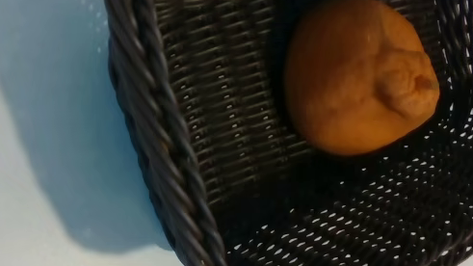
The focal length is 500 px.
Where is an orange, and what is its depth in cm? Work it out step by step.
Pixel: (358, 74)
Endpoints: (319, 7), (388, 145)
Size in pixels = sqrt((388 - 319)**2 + (145 - 7)**2) = 154 px
Real size ~ 8.4 cm
Depth = focal length * real size / size in pixels = 500 * 8.4 / 154 = 27.3 cm
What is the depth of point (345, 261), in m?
0.258
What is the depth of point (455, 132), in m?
0.338
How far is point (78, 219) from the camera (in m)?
0.252
